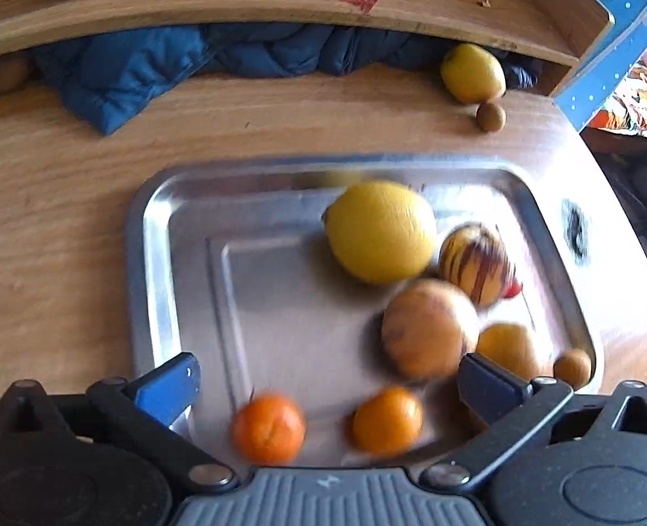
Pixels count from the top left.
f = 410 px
- In this picture, how far from the camera is the yellow fruit at 472,72? (in millimeters)
- ~306 mm.
- In this picture, how far from the camera is the striped melon-like fruit at 476,263? (in millimeters)
- ~214 mm.
- In this picture, how far from the camera is the small brown fruit at 572,367? (in millimeters)
- ~229 mm.
- In this picture, how far from the camera is the big yellow citrus at 381,230? (in millimeters)
- ~202 mm.
- In this picture, how far from the camera is the wooden shelf at 435,0? (in millimeters)
- ~298 mm.
- In this picture, how far from the camera is the tan round fruit at 430,328? (in millimeters)
- ~187 mm.
- What's nearer the camera in this picture, the blue jacket at 135,66 or the surface at 365,407?
- The surface at 365,407.
- Tell me the distance from the viewpoint to the steel tray at 146,263. (in millimeters)
- ~195 mm.
